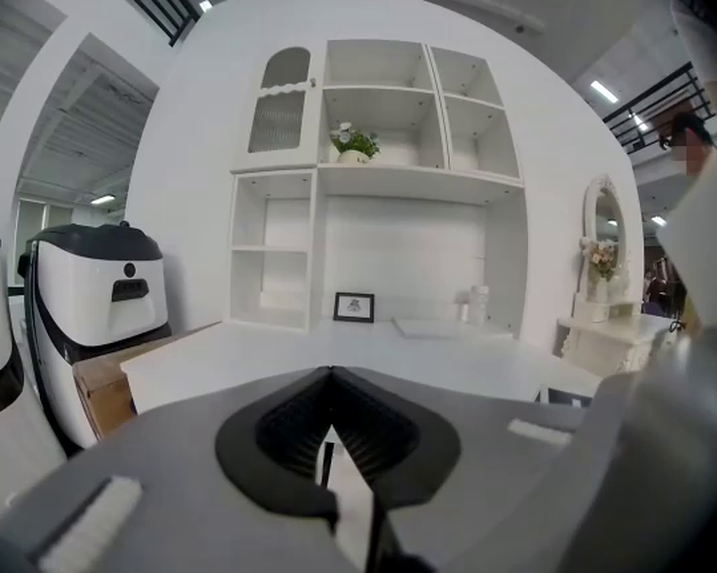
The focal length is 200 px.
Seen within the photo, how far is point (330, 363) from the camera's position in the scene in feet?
1.366

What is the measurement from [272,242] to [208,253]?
13.73 inches

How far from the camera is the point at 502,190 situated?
0.594 meters

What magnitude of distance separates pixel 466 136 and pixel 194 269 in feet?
4.687

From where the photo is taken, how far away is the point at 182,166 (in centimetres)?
74.1

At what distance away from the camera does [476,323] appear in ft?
2.392

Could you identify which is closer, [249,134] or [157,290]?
[249,134]

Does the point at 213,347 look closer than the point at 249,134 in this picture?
Yes

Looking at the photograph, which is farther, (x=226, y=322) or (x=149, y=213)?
(x=149, y=213)

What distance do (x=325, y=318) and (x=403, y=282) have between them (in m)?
0.343

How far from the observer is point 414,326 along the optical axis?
2.320 feet

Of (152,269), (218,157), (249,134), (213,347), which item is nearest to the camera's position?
(213,347)

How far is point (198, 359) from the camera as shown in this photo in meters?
0.335

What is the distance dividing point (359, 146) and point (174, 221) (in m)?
1.009

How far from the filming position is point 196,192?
0.758 metres

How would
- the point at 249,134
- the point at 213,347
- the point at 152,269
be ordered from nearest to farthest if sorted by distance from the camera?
the point at 213,347, the point at 249,134, the point at 152,269

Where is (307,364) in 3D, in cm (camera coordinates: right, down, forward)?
(-10.2, 16.5, 39.8)

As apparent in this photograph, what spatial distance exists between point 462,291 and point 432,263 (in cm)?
17.7

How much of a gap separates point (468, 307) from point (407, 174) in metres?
0.546

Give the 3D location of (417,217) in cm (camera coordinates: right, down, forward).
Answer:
(24.3, -27.9, 78.8)

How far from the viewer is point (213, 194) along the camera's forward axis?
761mm

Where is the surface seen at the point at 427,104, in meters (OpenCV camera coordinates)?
(0.272, -0.651, 0.559)

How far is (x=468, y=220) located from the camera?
789 mm
